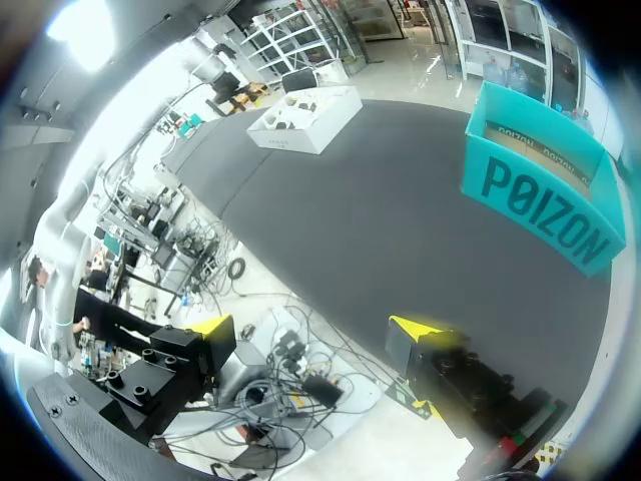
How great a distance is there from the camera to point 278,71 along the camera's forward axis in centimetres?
379.6

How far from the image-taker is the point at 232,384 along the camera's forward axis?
875 millimetres

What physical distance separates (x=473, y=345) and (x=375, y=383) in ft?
2.542

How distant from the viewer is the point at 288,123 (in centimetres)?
66.0

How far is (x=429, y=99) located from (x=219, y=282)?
2826 mm

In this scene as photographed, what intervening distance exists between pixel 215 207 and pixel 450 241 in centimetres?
80.0

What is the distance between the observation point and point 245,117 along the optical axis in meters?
1.195

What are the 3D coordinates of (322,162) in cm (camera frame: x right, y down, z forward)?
(2.6, -23.8, 59.7)

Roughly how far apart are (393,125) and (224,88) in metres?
0.557

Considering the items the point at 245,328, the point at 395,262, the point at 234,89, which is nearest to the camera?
the point at 395,262

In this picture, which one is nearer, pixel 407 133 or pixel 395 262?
pixel 395 262

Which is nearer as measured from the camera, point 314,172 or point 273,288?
point 314,172

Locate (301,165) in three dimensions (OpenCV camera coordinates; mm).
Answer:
(-35, -243, 635)

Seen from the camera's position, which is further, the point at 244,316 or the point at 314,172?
the point at 244,316

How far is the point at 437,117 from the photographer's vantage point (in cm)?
47.9

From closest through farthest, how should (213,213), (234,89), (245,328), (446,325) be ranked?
(446,325)
(234,89)
(213,213)
(245,328)

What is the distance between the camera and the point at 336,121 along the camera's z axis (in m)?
0.603

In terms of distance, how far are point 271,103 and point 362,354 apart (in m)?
4.141

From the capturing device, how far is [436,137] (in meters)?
0.452

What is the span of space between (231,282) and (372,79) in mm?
3175

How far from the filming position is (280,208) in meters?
0.588

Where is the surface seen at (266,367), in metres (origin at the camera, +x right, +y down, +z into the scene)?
(-0.259, 0.694, 1.020)

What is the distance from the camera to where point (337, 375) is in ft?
2.914
